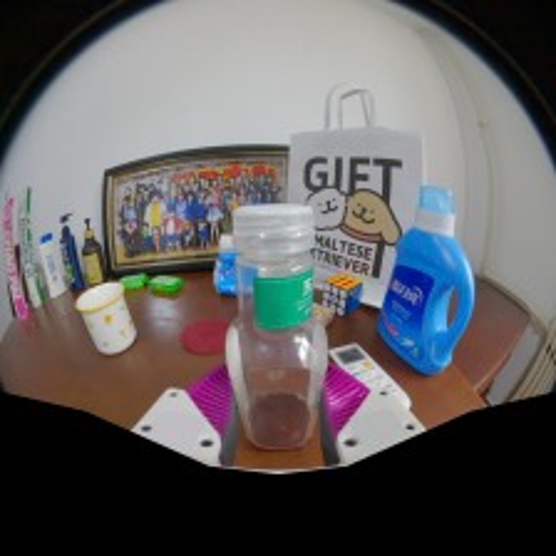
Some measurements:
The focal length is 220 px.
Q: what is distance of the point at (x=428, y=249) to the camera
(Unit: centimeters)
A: 20.9
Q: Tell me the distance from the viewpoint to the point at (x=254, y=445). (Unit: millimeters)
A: 163
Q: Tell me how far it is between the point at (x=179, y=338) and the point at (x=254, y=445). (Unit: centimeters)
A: 20.9
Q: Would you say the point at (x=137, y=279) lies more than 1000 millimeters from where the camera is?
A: no
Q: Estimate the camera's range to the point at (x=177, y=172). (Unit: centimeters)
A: 50.9
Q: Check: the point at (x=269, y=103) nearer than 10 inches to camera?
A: no
